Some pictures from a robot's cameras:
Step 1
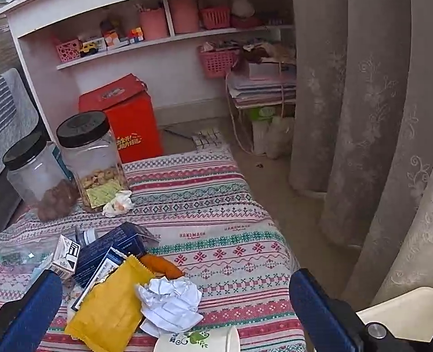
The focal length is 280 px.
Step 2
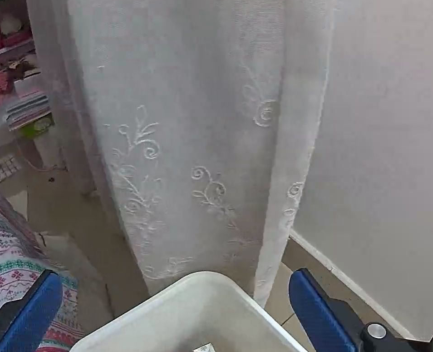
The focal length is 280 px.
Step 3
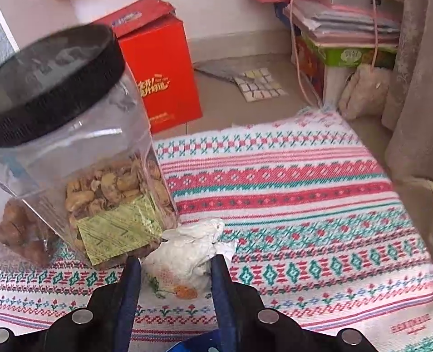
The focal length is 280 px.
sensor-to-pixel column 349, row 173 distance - 25.4 cm
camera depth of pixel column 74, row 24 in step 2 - 13.8 cm
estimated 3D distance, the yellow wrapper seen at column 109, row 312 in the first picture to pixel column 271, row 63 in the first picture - 83.4 cm
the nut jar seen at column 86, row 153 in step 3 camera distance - 12.8 cm
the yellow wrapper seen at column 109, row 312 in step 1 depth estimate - 28.5 cm
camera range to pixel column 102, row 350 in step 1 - 26.2 cm
